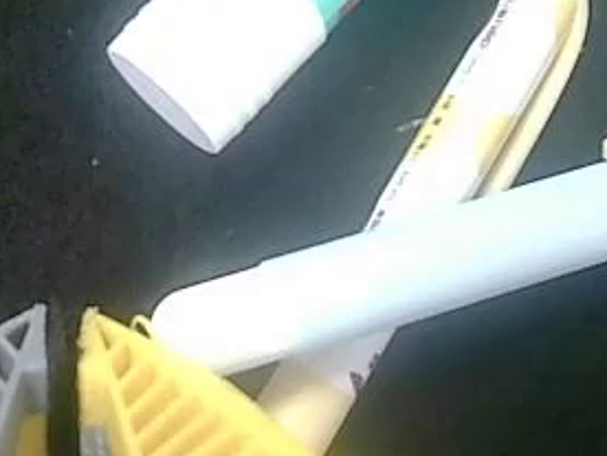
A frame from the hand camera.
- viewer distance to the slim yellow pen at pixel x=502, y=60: 0.138 m
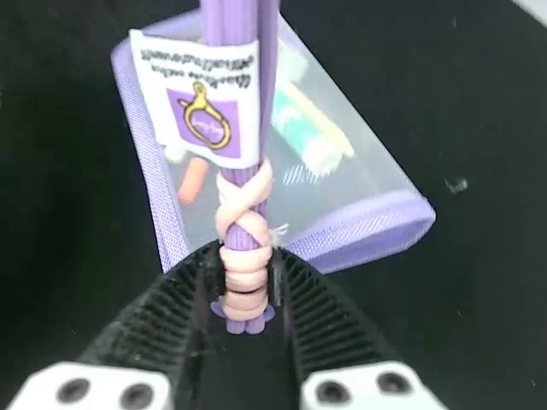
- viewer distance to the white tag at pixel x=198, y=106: 0.094 m
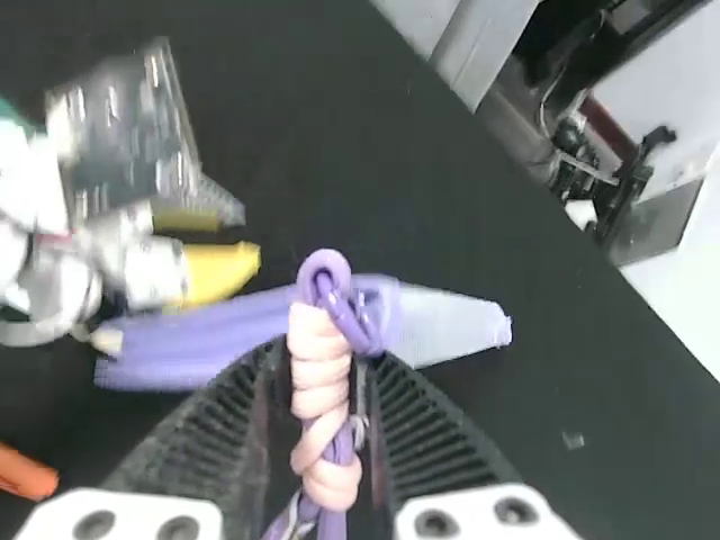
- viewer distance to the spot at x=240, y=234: 0.347 m
